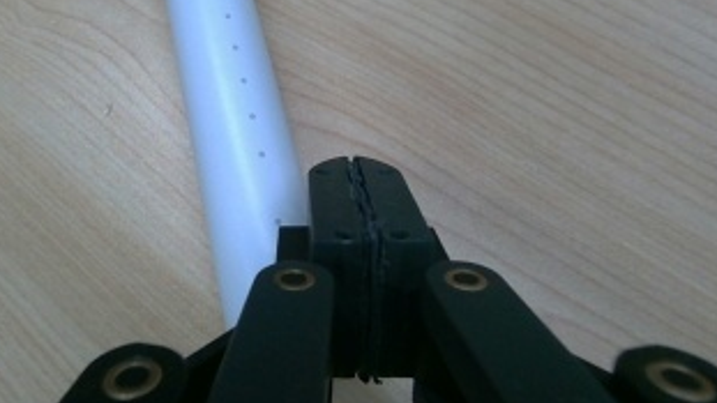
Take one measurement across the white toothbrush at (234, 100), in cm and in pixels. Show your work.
Actual size ~ 2.4 cm
Edge pixels: (188, 109), (276, 93)
Size in the image = sqrt((276 - 188)**2 + (109 - 93)**2) = 89 px
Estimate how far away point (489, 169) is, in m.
0.135
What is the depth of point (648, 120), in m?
0.139
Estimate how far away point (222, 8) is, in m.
0.141
